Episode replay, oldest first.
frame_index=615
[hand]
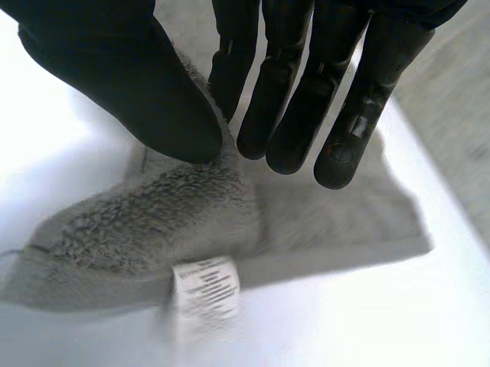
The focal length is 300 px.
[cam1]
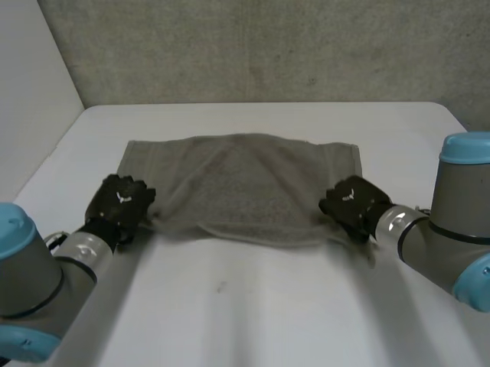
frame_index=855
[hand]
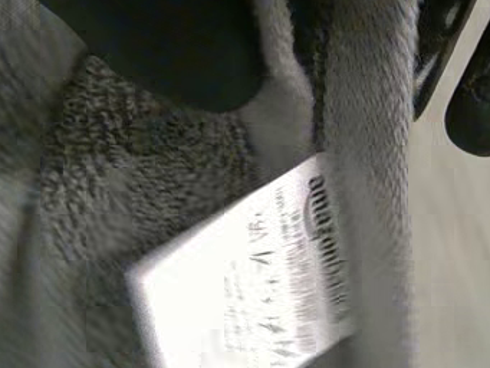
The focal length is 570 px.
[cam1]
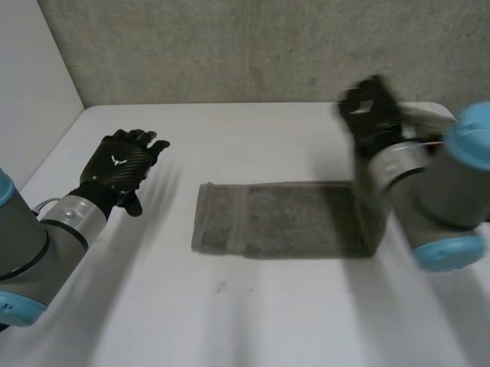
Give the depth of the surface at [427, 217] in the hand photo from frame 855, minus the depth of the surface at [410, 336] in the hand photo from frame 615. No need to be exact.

9 inches

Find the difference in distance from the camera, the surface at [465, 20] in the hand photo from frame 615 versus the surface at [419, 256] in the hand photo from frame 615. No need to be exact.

4 inches

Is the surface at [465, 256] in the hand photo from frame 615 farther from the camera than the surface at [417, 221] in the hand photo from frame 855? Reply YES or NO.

NO

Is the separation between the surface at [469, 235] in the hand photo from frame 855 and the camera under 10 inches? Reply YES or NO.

NO

